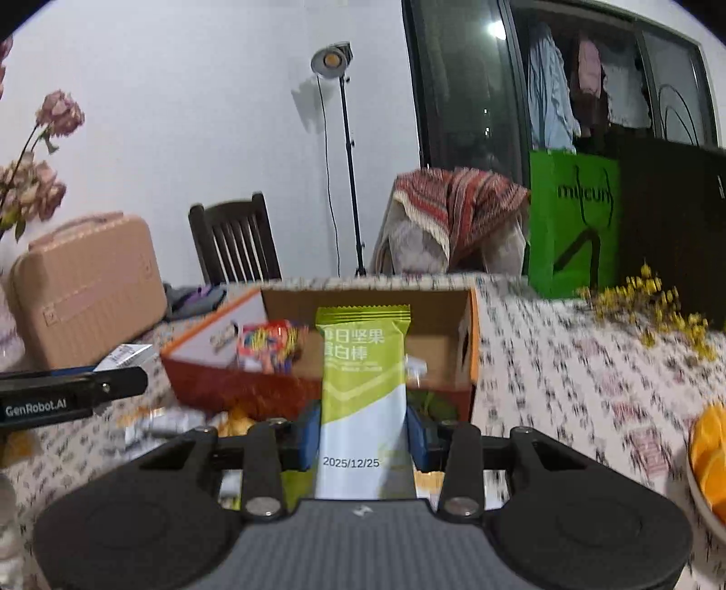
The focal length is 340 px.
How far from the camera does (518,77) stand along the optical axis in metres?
1.438

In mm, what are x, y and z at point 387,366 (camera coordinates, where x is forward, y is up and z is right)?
(152, -17, 10)

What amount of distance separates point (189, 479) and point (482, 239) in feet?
4.049

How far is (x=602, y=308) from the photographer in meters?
0.443

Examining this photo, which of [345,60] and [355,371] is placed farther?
[345,60]

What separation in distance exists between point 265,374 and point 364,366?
0.505 feet

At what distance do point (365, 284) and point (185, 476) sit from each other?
66.1 centimetres

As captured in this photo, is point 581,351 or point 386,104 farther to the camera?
point 386,104

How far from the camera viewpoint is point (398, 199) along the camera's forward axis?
1.175 metres

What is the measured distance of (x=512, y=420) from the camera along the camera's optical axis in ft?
0.947

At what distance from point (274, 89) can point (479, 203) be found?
1108 millimetres

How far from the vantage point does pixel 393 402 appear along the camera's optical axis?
0.450 ft

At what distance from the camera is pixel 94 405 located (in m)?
0.120

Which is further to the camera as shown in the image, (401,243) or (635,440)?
(401,243)

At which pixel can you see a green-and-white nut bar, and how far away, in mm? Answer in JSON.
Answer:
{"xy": [363, 377], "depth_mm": 147}

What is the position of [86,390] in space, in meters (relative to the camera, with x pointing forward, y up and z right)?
(0.118, -0.030, -0.131)

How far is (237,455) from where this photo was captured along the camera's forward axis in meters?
0.085

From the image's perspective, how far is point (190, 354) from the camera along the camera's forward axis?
37.1 cm
